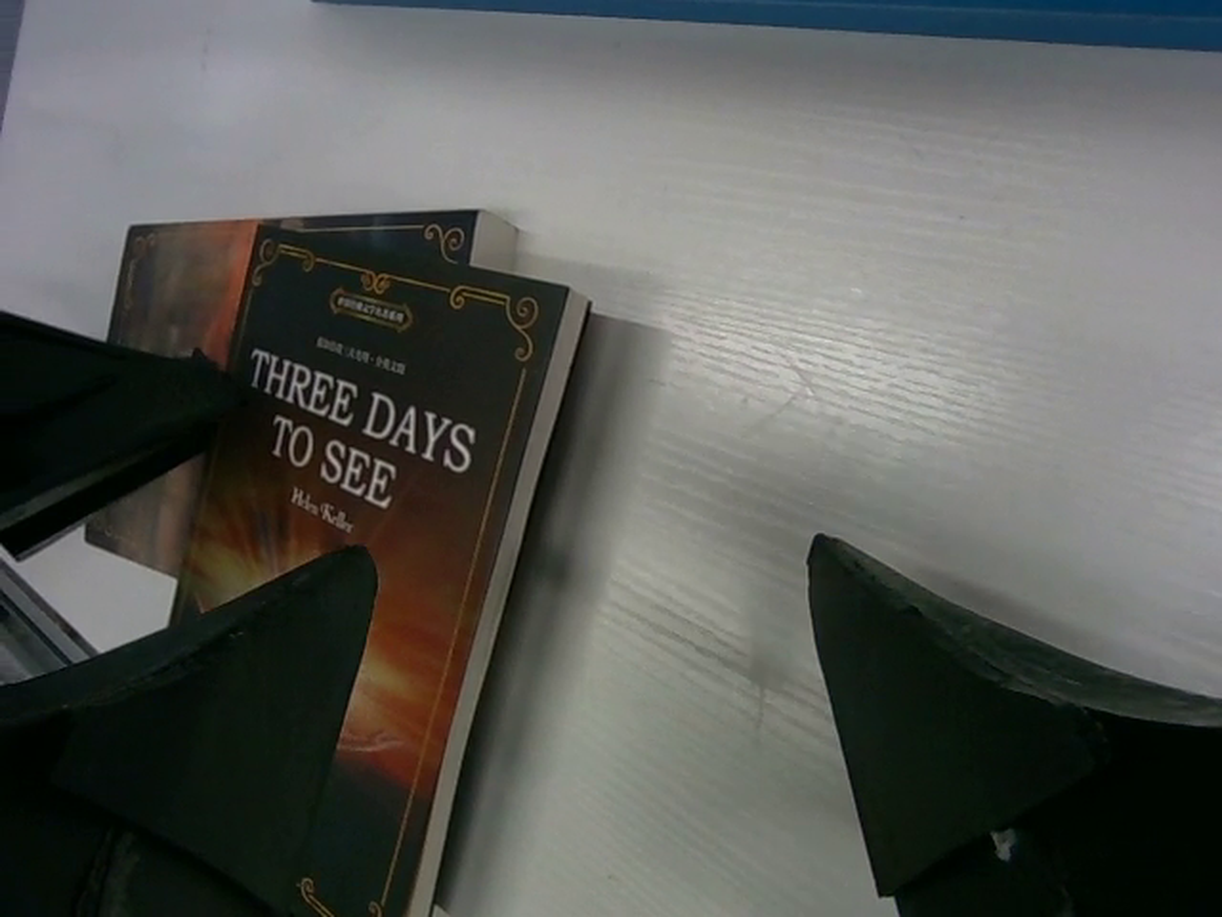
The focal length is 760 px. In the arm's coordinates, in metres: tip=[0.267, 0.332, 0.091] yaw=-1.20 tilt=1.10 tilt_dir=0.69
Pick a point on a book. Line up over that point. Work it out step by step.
Book: at (392, 430)
Where the gripper would land: (721, 561)
Error right in the picture ≈ -0.090 m
Error up in the picture ≈ 0.040 m
Picture right, in the arm's axes = (cos(yaw), sin(yaw)) = (cos(-1.20), sin(-1.20)) = (0.362, -0.932)
Picture up, in the arm's axes = (-sin(yaw), cos(yaw)) = (0.932, 0.362)
Move = error right · picture right + error up · picture up = -0.090 · (0.362, -0.932) + 0.040 · (0.932, 0.362) = (0.005, 0.098) m
Goal = tip + move = (0.267, 0.332) + (0.005, 0.098) = (0.272, 0.430) m
Length of the move = √(0.005² + 0.098²) = 0.098 m
Lined up to begin with (within 0.02 m)? 0.098 ≥ 0.02, so no
